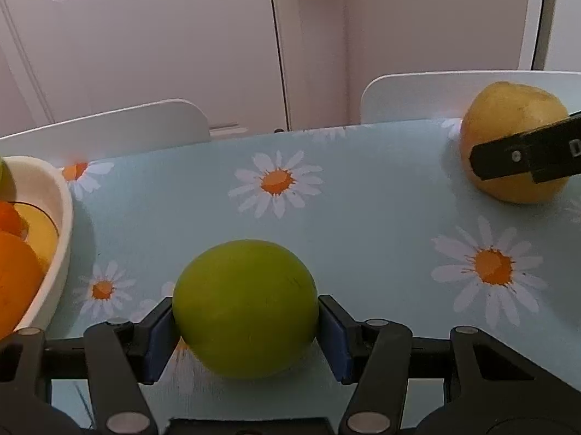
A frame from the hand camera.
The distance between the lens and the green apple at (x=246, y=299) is 12.1cm.
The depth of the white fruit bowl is 24.2cm.
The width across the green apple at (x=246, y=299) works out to 4.6cm.
